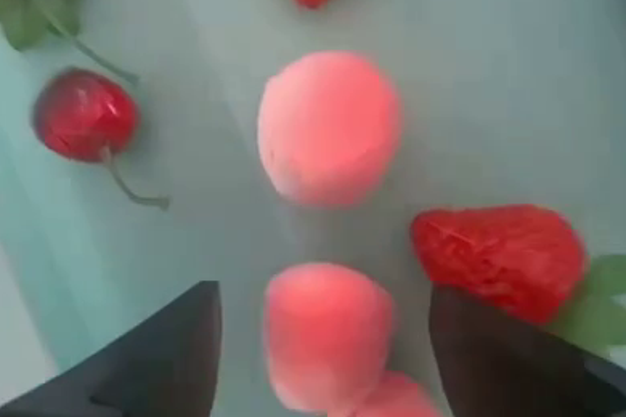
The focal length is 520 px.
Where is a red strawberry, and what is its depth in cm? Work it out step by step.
Pixel: (503, 252)
Endpoints: (418, 215), (578, 282)
Size in the image = √((578 − 418)² + (282 − 215)²) = 173 px
Physical size ≈ 3.6 cm
Depth = focal length × physical size / size in the image = 520 × 3.6 / 173 = 10.8 cm
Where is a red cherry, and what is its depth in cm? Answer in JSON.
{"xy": [85, 108], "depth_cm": 12.3}
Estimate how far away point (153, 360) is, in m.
0.072
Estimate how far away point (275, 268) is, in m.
0.138
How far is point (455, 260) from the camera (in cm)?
11.2
